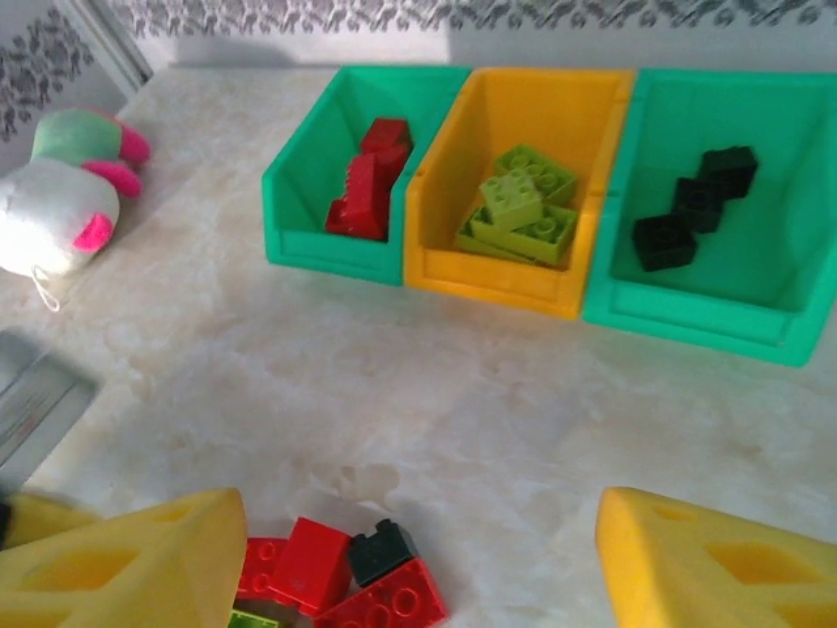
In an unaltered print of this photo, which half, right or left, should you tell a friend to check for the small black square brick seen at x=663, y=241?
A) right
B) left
A

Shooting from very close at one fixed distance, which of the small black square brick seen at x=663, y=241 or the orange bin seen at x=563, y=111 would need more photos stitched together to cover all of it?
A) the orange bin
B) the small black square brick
A

